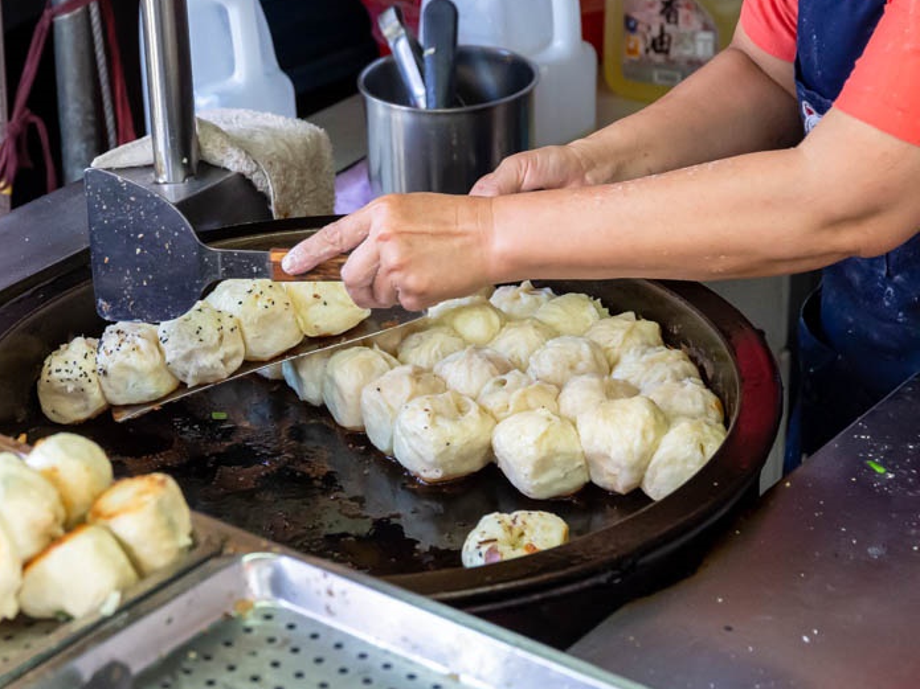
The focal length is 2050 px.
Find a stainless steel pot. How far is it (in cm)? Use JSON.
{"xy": [448, 127], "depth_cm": 177.6}
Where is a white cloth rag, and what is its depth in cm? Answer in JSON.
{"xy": [257, 158], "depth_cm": 162.4}
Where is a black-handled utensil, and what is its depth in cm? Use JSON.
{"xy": [164, 254], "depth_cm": 141.3}
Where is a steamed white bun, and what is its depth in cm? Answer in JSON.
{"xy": [444, 437], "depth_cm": 140.3}
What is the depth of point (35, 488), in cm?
106.6
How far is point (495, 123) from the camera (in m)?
1.787
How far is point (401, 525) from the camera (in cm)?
138.5
